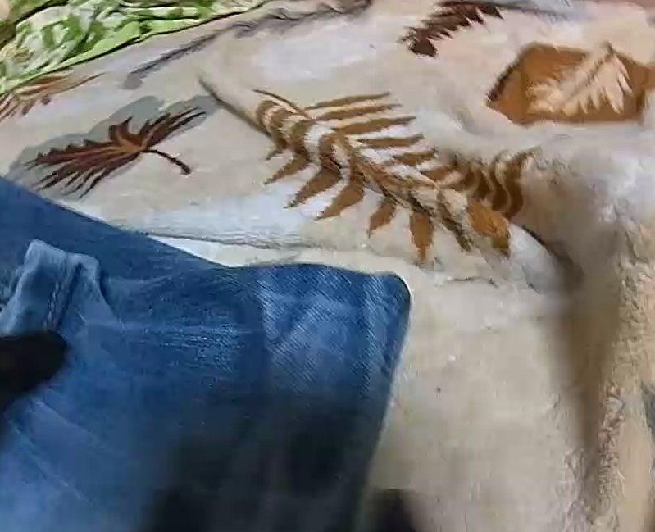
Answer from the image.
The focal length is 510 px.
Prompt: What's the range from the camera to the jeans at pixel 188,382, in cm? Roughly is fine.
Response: 12 cm

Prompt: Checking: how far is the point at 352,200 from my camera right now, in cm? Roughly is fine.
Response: 21 cm

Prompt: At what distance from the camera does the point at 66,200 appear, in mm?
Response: 245 mm

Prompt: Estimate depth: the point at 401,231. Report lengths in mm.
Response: 189 mm

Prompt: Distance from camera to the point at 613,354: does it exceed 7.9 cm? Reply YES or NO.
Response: YES

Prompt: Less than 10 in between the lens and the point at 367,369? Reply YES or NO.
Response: YES

